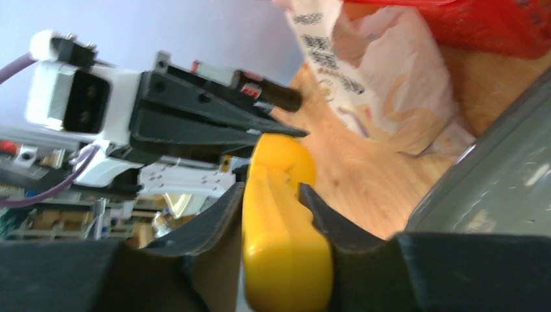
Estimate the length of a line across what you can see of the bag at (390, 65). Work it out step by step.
Physical size ≈ 18.3 cm
Opposite edges: (326, 99), (435, 42)
Size in the image = √((435 - 326)² + (99 - 42)²) = 123 px
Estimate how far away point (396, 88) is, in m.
0.32
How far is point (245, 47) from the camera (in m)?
0.74
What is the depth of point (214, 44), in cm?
71.3
